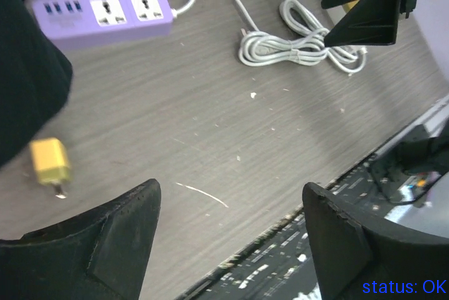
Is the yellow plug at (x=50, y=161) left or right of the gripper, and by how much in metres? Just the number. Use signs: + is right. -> -0.187
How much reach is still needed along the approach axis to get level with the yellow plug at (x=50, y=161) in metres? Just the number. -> 0.086
